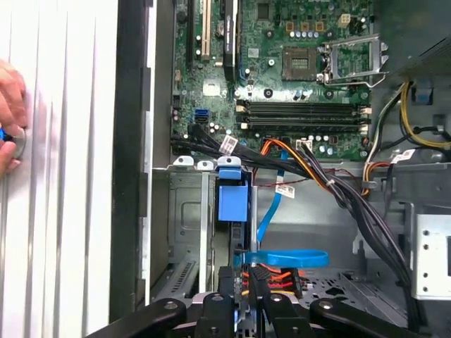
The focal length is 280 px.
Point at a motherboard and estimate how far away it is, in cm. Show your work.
Location: (265, 70)
Endpoints: (173, 74), (364, 80)
Size in the image = sqrt((364 - 173)^2 + (80 - 74)^2) = 191 px
Real size: about 23.9 cm
Distance from the camera = focal length * real size / size in the image = 280 * 23.9 / 191 = 35.0 cm
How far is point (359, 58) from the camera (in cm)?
34.7
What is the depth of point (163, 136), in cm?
31.0
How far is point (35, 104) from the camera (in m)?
0.384
